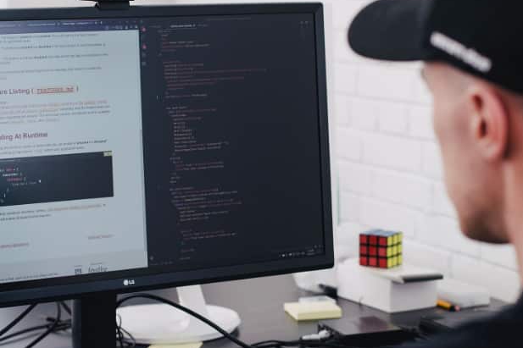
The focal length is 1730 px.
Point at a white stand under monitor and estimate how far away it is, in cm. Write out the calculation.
Pixel: (177, 320)
Opposite edges: (120, 323), (238, 316)
Apparent size = sqrt((238 - 120)^2 + (323 - 316)^2) = 118 px
True size ≈ 18.5 cm
Depth = focal length * true size / apparent size = 1730 * 18.5 / 118 = 271.2 cm
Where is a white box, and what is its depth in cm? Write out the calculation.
Pixel: (386, 287)
Opposite edges: (337, 279), (437, 295)
Apparent size = sqrt((437 - 337)^2 + (295 - 279)^2) = 101 px
True size ≈ 16.9 cm
Depth = focal length * true size / apparent size = 1730 * 16.9 / 101 = 289.5 cm
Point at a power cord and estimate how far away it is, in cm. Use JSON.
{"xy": [243, 344], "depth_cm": 261.2}
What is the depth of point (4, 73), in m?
2.26
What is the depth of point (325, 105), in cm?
248.8
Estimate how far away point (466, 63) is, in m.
1.72
